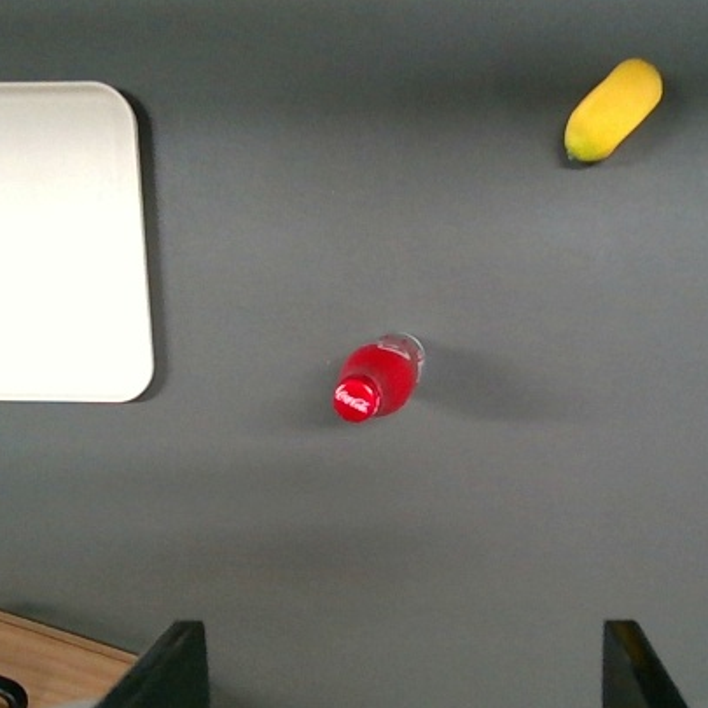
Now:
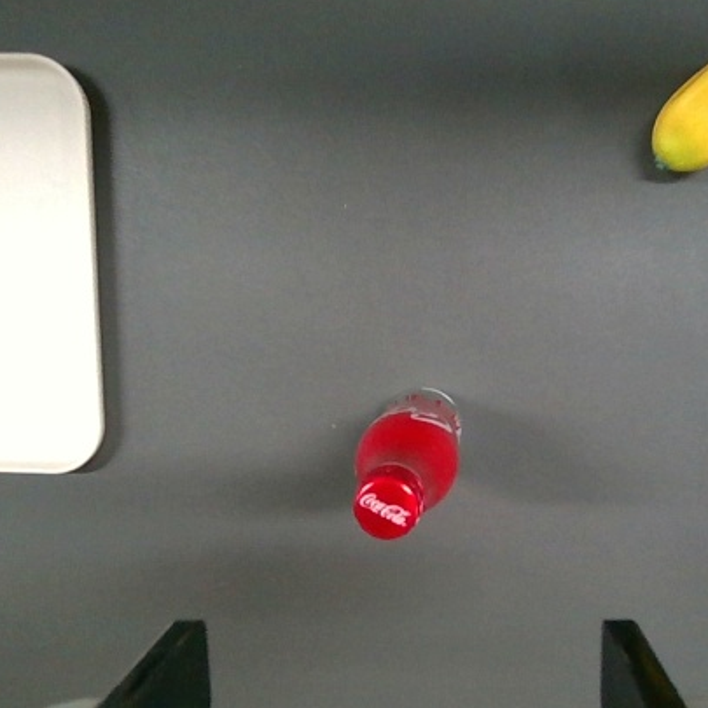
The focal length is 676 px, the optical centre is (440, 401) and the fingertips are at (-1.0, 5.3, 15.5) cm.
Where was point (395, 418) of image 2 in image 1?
[367, 348]
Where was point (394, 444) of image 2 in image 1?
[364, 364]
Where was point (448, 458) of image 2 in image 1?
[406, 375]
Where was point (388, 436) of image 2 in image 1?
[361, 359]
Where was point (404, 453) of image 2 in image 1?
[371, 369]
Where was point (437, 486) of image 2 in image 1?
[396, 392]
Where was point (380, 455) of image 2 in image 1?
[354, 370]
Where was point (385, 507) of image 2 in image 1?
[353, 400]
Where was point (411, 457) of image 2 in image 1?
[376, 371]
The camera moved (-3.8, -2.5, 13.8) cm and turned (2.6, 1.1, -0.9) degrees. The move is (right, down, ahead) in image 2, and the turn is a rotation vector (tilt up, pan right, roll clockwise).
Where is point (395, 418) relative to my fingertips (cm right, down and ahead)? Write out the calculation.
Same point in image 1: (367, 348)
Lens distortion: small
Without the rotation = (367, 348) rotated by (-2.6, -1.1, 0.9) degrees = (355, 377)
Parallax in y = 377 - 418 = -41 px
Pixels from centre = 377 - 401 = -24 px
Depth = (focal length · move down - pixels from centre · move ahead) / parallax = (676 · (-2.5) - (-24) · 13.8) / (-41) = (-1690 - (-331.2)) / (-41) = -1358.8 / (-41) = 33.1 cm
Right of the camera = (x - centre x) · depth / focal length = (395 - 440) · 33.1 / 676 = -2.2 cm
Down from the camera = (y - centre y) · depth / focal length = (418 - 401) · 33.1 / 676 = 0.8 cm
From the fingertips = (right, down, depth) - fingertips = (-2.2, 0.8, 33.1) - (-1.0, 5.3, 15.5) = (-1.2, -4.5, 17.6) cm
Would closing now pinch that exact spot? no
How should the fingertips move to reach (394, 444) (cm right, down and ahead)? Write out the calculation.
Same point in image 1: (364, 364)
Lens distortion: small
Without the rotation = (364, 364) rotated by (-2.6, -1.1, 0.9) degrees = (351, 393)
Parallax in y = 393 - 444 = -51 px
Pixels from centre = 393 - 401 = -8 px
Depth = (focal length · move down - pixels from centre · move ahead) / parallax = (676 · (-2.5) - (-8) · 13.8) / (-51) = (-1690 - (-110.4)) / (-51) = -1579.6 / (-51) = 31.0 cm
Right of the camera = (x - centre x) · depth / focal length = (394 - 440) · 31.0 / 676 = -2.1 cm
Down from the camera = (y - centre y) · depth / focal length = (444 - 401) · 31.0 / 676 = 2.0 cm
From the fingertips = (right, down, depth) - fingertips = (-2.1, 2.0, 31.0) - (-1.0, 5.3, 15.5) = (-1.1, -3.3, 15.5) cm
Would closing now pinch that exact spot? no
